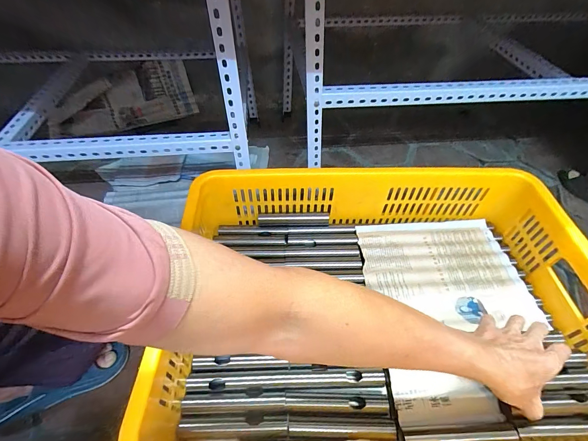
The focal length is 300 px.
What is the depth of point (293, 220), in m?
0.592
